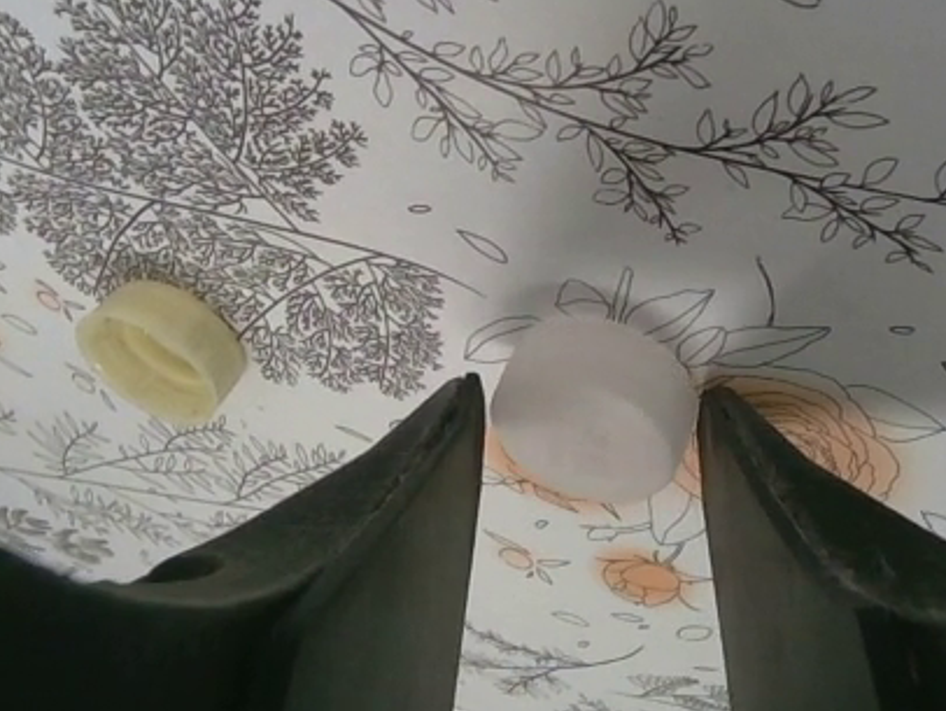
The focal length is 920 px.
(1) If the pale yellow cap at pixel 159,348 switched sides relative to the gripper, would it end up on the camera's left?
Solution: no
(2) If a cursor moved straight across the picture from right to left, would it pass the white cap at pixel 592,406 before the pale yellow cap at pixel 159,348?
Solution: yes
